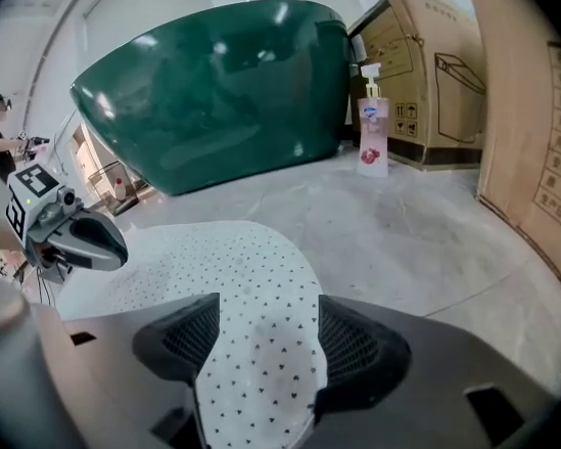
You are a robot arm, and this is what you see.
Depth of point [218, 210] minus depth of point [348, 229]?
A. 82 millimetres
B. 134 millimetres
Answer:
B
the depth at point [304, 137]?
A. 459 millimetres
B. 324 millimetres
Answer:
A
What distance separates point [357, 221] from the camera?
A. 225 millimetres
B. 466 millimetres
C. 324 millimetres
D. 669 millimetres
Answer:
A
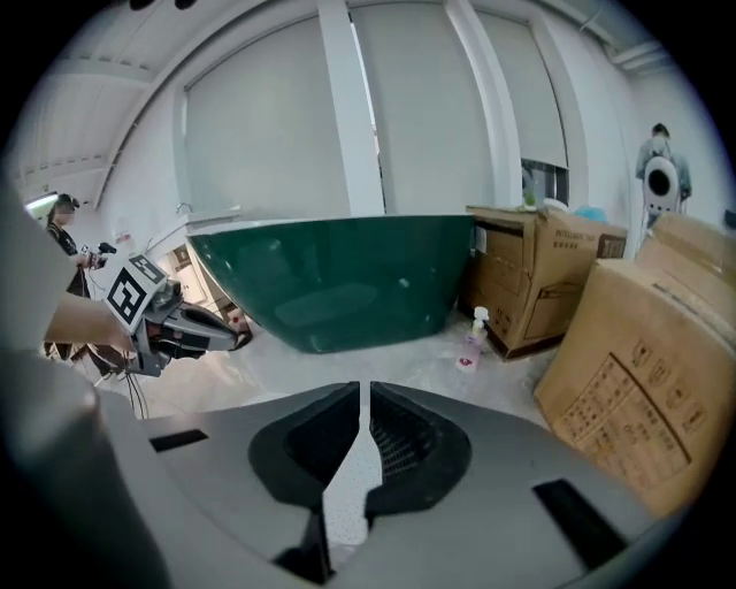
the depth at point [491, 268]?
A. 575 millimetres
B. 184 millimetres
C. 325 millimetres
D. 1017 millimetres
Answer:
A
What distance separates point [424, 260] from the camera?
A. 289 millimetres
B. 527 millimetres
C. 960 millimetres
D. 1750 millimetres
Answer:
B
